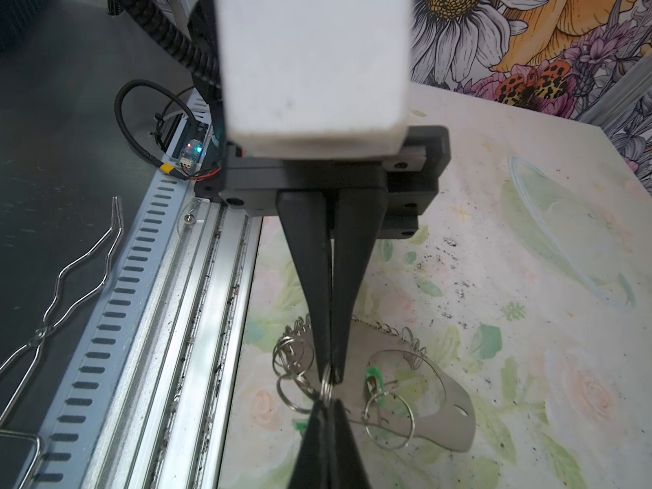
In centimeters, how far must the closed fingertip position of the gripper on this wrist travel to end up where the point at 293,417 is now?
16.0

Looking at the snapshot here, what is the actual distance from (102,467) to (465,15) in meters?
0.783

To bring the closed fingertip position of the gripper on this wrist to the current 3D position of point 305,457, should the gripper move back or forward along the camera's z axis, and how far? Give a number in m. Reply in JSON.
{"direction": "back", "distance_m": 0.027}

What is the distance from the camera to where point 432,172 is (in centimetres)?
13.1

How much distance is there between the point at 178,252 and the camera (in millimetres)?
285

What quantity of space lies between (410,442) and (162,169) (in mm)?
371

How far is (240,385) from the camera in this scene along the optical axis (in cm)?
23.3

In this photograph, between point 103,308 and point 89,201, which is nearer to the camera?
point 103,308

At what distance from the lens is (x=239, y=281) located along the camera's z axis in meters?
0.284

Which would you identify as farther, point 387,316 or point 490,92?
point 490,92

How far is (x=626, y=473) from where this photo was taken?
0.253m

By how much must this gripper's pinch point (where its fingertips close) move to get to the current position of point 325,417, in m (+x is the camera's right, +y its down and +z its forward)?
(-0.001, -0.007, -0.014)

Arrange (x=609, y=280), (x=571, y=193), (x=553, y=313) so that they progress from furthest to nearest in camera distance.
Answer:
(x=571, y=193), (x=609, y=280), (x=553, y=313)

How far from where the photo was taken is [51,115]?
0.343 metres

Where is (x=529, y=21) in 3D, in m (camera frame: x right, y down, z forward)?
(0.391, -0.399, 0.539)

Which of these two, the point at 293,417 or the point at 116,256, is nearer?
the point at 293,417

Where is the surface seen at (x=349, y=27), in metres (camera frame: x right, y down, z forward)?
(0.003, -0.030, 0.042)

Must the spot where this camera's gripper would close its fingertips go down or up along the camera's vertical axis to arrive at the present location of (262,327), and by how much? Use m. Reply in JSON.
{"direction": "down", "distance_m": 0.021}

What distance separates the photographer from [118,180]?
0.315 meters

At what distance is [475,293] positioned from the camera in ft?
1.073

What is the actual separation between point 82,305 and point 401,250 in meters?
0.329

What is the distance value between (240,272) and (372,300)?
0.472 feet

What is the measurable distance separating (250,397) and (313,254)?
0.175 m

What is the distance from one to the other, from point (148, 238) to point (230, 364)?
151mm

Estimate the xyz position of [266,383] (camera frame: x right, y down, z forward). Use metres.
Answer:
(-0.052, 0.115, 0.237)

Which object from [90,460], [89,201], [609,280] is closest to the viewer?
[90,460]

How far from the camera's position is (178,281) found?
10.62 inches
